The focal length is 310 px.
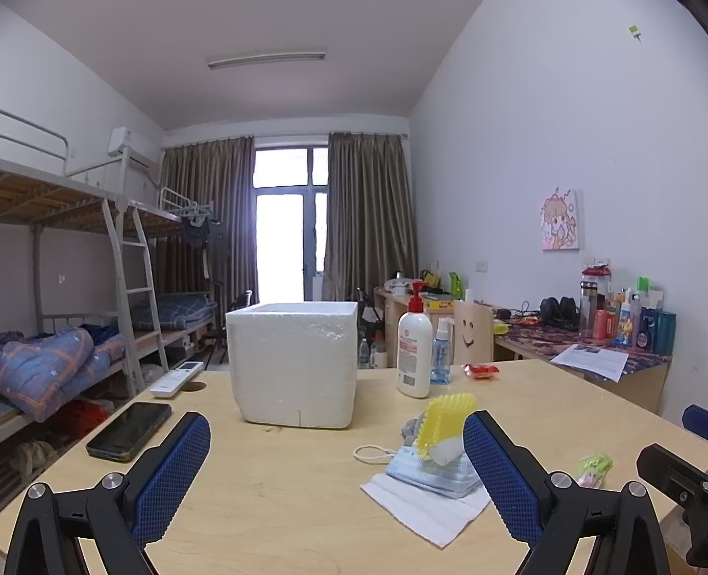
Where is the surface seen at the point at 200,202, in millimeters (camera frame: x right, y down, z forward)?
(-1921, -1126, 3565)

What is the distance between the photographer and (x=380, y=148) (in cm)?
380.8

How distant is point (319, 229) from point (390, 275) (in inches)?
41.57

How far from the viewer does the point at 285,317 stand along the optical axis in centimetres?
39.1

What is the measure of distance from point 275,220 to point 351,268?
1.165 m

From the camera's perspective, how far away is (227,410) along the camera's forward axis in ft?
1.456

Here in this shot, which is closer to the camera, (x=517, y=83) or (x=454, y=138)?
(x=517, y=83)

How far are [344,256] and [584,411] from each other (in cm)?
345.3

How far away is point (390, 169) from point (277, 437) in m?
3.894

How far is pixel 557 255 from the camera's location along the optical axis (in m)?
1.376

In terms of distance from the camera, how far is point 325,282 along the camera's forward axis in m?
3.790

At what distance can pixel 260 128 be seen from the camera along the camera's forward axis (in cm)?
367.5

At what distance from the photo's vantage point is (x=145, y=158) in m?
2.973

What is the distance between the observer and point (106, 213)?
138.0cm

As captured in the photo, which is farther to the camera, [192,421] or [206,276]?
[206,276]

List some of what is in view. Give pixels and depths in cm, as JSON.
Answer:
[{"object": "lotion bottle", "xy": [414, 348], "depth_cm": 50.9}, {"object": "black phone", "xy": [129, 430], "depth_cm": 31.5}, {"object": "red packet", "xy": [481, 371], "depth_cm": 59.1}, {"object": "white foam box", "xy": [293, 363], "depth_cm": 39.3}, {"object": "blue spray bottle", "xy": [440, 351], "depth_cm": 58.1}, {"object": "white remote", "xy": [178, 377], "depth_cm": 52.3}]

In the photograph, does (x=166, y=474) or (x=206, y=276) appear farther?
(x=206, y=276)

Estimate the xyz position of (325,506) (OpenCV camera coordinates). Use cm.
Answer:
(-2.4, 20.3, 24.1)
